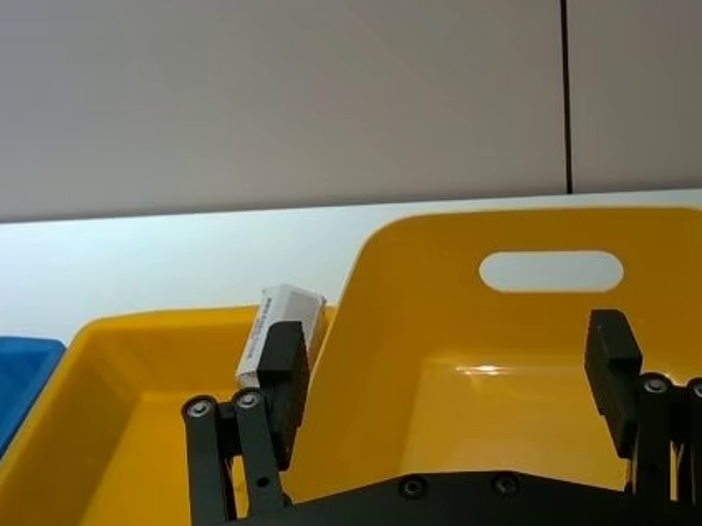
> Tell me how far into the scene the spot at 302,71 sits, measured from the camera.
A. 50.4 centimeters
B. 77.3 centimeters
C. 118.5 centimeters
A.
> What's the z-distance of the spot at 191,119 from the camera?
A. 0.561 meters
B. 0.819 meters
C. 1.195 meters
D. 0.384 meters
A.
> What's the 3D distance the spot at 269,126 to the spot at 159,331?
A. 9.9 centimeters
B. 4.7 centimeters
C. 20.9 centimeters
C.
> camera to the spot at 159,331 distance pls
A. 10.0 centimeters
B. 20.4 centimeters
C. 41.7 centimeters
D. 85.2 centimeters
C.
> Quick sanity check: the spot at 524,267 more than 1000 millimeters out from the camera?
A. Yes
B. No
B.
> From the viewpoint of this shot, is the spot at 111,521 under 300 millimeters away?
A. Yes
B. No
B.
